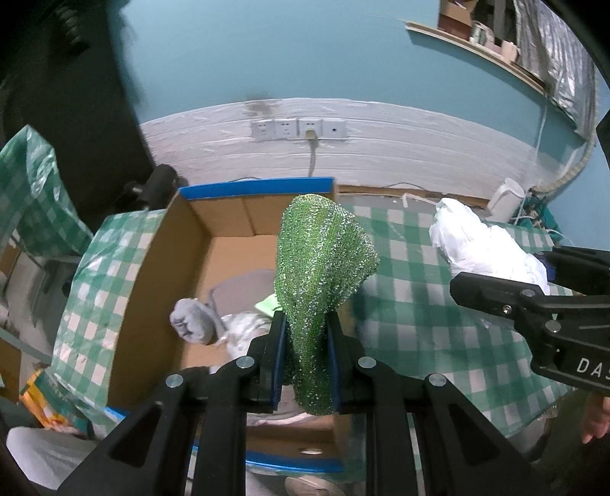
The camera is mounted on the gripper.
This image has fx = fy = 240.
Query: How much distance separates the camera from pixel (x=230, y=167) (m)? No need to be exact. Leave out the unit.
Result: 0.89
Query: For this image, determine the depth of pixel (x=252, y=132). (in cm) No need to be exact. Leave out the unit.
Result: 76
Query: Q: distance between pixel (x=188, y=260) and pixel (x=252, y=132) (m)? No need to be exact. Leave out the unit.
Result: 0.64
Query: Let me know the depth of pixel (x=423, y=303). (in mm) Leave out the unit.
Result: 299
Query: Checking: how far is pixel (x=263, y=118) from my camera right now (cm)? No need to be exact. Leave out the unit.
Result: 71
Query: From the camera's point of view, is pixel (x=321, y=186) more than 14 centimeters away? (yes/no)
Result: yes
